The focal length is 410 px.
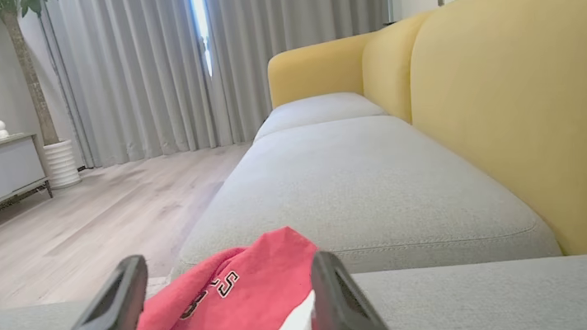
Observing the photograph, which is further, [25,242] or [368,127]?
[25,242]

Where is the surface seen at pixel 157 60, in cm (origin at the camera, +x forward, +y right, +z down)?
(368.5, -122.6, -93.8)

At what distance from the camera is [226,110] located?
3.77 m

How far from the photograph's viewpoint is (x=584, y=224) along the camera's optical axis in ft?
1.90

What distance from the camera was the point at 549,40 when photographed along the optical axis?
65.8cm

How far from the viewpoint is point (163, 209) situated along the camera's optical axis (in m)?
2.08

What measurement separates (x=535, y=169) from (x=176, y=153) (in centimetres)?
349.6

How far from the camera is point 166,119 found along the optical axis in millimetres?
3794

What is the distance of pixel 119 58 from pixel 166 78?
478mm

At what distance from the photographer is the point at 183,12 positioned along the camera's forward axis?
3.60 m

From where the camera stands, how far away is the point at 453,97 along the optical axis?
1101mm

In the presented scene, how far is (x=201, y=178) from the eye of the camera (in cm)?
264.2

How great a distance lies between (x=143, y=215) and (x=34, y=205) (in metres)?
1.27

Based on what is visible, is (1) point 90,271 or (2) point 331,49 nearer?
(1) point 90,271

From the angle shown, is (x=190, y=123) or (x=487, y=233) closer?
(x=487, y=233)

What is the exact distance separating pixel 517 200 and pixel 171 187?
2191 millimetres

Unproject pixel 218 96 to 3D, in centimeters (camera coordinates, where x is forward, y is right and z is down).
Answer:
(374.9, -67.9, -61.1)

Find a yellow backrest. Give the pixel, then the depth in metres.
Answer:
[586, 94], 0.573 metres
